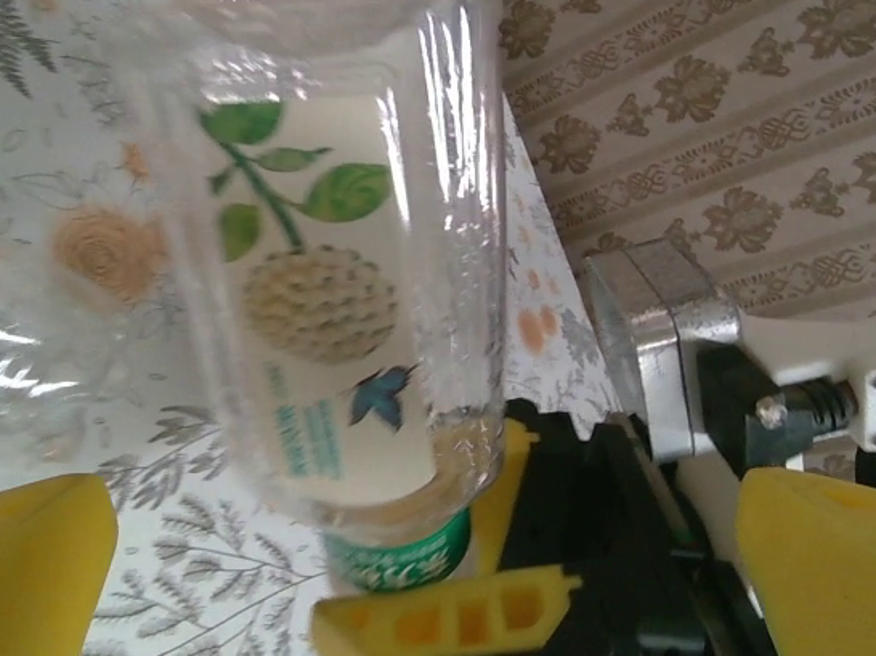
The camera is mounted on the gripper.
In the camera image, if the gripper moves a little to the right, is it moving toward or away from the blue-capped bottle seen at (x=8, y=342)?
[A] away from [B] toward
Answer: A
Of the gripper's right or left sides in the wrist camera view, which one lacks the blue-capped bottle seen at (x=8, y=342)?
[A] right [B] left
Answer: A
